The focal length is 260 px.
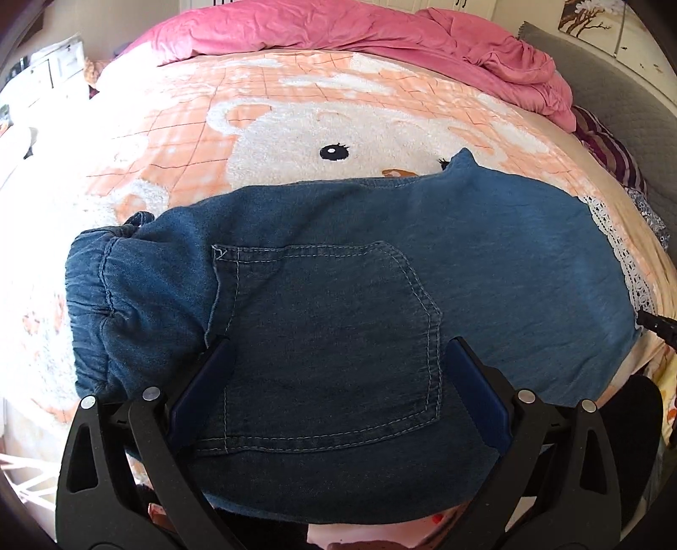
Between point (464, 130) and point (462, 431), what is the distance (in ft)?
1.17

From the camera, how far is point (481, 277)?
0.464ft

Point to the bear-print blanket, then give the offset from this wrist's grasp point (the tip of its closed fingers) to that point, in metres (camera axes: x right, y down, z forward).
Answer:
(177, 126), offset (-0.182, -0.198, 0.092)

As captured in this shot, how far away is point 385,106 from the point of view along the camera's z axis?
0.30 m

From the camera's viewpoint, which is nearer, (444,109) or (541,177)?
(541,177)

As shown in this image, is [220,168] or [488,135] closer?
[220,168]

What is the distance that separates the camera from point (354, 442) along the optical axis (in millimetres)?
89

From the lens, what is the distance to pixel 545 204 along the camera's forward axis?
204 mm

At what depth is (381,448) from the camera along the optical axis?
90 mm

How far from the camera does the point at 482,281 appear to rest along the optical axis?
0.14 m

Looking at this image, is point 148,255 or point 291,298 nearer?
point 148,255

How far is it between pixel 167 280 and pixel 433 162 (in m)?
0.24

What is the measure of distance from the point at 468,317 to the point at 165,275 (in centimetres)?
14.4

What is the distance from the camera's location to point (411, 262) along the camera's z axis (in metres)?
0.14

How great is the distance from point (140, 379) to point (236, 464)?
49mm

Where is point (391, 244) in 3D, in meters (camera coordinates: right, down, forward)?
(0.029, -0.014, 0.141)

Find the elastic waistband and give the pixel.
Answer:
(97, 288)

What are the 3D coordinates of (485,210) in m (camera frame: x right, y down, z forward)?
(0.113, -0.046, 0.174)

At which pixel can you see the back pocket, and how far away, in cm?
[330,334], 11.0 cm

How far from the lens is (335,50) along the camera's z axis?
1.882 ft

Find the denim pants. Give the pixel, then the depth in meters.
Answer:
(381, 262), 0.133 meters
